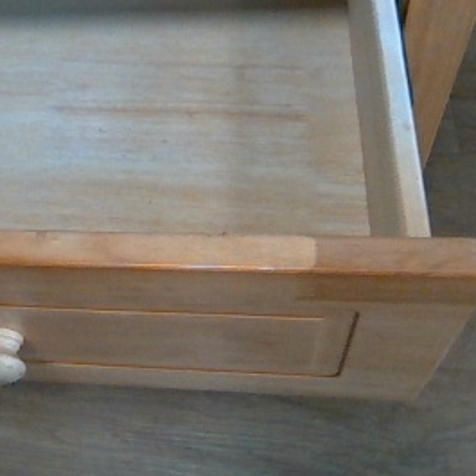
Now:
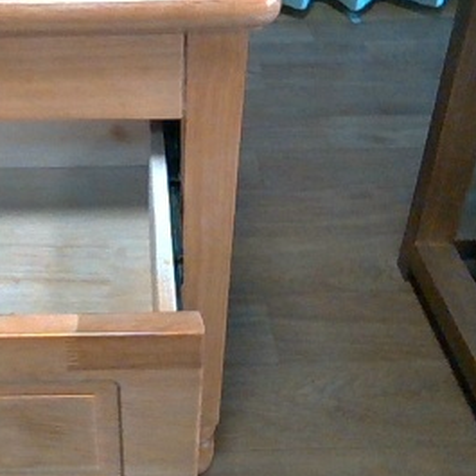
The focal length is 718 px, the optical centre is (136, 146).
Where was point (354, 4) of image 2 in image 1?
out of view
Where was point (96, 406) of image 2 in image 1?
[323, 327]
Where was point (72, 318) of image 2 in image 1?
[308, 246]
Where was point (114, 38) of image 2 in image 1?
out of view
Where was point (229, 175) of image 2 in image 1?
out of view
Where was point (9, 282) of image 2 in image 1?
[182, 115]
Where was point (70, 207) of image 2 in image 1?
[247, 10]
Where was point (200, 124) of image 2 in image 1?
out of view
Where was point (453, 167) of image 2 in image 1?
out of view
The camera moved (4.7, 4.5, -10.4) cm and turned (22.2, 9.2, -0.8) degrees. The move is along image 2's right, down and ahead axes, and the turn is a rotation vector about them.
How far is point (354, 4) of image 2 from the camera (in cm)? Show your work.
In image 1: out of view, so can't triangulate
Estimated depth ≈ 166.6 cm
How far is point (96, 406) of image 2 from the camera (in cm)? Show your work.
In image 1: (323, 327)
Lens distortion: small
With the camera's turn undone = (323, 327) rotated by (-22.2, -9.2, 0.8) degrees = (222, 665)
Disparity in y = 665 - 406 = 259 px
Pixels from centre = 665 - 146 = 519 px
Depth = (focal length * move down - pixels from centre * move ahead) / disparity = (718 * 4.5 - 519 * (-10.4)) / 259 = (3231 - (-5397.6)) / 259 = 8628.6 / 259 = 33.3 cm
